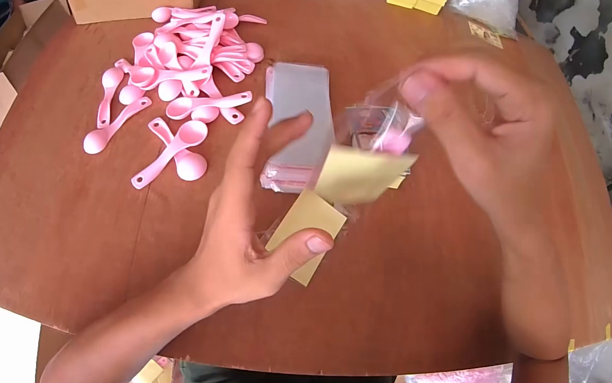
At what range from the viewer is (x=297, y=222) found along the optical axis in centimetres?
35.1

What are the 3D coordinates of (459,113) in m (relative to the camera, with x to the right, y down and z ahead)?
(0.075, -0.039, 0.145)

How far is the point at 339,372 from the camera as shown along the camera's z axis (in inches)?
11.99

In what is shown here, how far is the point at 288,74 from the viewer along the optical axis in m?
0.432

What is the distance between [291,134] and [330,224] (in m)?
0.158

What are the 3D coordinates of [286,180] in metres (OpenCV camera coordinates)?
(-0.022, -0.012, 0.363)

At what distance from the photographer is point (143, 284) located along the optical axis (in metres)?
0.310

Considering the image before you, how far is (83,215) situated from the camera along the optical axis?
0.331 m

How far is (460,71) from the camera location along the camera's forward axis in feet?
0.461

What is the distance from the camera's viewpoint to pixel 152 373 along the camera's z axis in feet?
2.460

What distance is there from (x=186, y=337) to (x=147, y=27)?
506 mm

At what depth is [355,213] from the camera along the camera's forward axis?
38.5 cm

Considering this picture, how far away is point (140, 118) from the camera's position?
1.299 feet

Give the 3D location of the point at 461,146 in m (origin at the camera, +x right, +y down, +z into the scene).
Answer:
(0.076, -0.023, 0.148)

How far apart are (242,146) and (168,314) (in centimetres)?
14.3
